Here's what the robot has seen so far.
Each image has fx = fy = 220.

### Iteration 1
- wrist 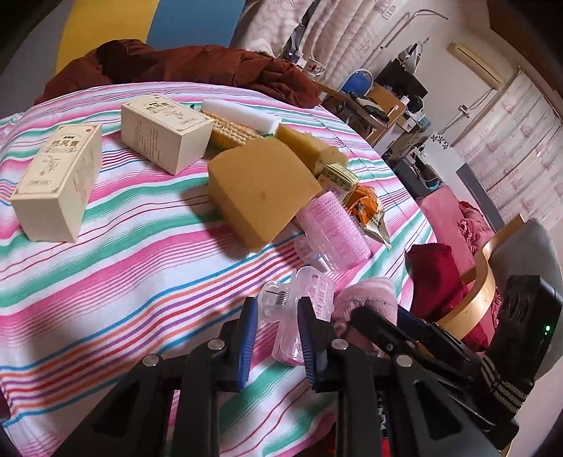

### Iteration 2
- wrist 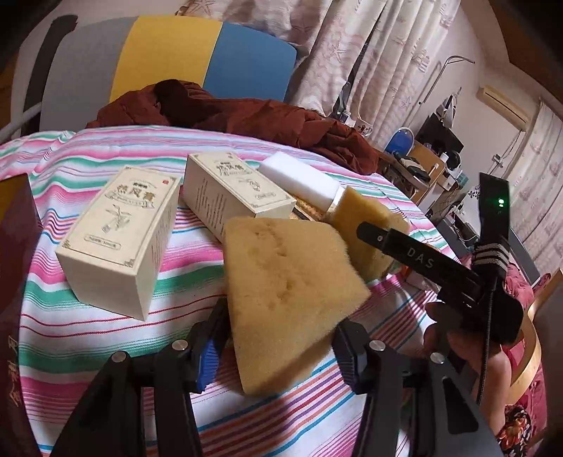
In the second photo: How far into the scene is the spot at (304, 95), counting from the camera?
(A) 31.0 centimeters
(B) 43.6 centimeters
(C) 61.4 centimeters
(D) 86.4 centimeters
(D)
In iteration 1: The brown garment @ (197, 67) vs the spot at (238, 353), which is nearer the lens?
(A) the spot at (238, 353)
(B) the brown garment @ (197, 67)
(A)
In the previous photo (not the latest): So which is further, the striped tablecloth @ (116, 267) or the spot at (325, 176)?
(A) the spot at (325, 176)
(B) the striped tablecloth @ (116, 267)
(A)
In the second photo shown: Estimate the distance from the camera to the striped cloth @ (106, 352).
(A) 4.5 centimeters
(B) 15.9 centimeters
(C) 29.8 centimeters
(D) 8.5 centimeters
(D)
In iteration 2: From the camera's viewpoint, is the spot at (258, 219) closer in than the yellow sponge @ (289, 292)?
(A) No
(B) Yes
(A)
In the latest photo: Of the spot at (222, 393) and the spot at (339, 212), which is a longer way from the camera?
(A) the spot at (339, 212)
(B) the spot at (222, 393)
(A)
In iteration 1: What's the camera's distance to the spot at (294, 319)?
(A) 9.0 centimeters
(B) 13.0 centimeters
(B)
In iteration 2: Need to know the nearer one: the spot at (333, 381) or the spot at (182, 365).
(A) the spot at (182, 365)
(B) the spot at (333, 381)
(A)
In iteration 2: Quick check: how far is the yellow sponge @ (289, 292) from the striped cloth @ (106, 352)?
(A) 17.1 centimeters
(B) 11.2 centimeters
(B)
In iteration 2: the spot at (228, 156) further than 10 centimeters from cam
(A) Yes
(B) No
(A)
